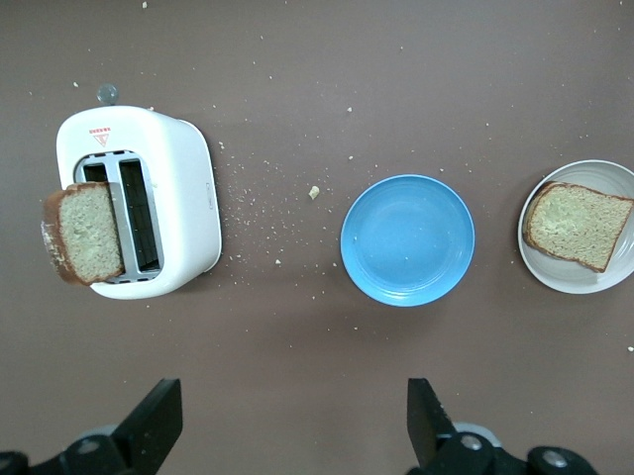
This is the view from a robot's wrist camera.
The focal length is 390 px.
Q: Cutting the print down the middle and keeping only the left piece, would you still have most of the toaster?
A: yes
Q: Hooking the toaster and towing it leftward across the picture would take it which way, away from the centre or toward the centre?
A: away from the centre
